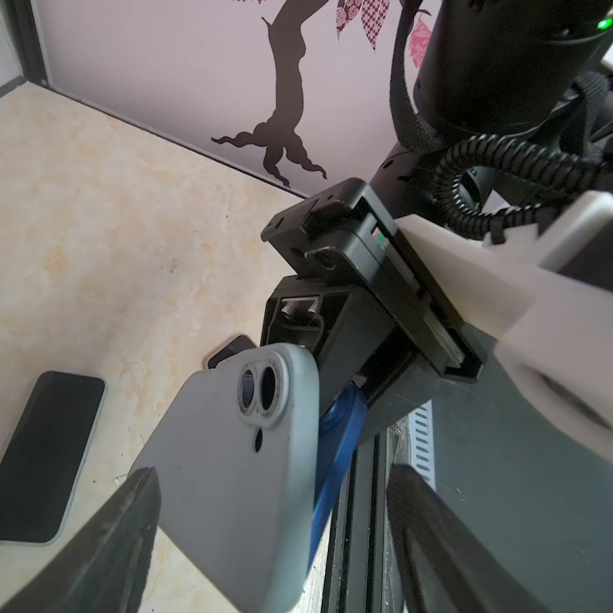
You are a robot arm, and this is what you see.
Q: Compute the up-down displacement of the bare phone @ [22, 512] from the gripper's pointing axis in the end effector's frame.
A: Down by 22.2 cm.
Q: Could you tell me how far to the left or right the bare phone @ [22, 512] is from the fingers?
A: Left by 22.7 cm.
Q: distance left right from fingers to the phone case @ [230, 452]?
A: Left by 1.5 cm.
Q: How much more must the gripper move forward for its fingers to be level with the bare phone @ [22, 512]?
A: 13.4 cm.
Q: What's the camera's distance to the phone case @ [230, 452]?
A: 12.8 cm.
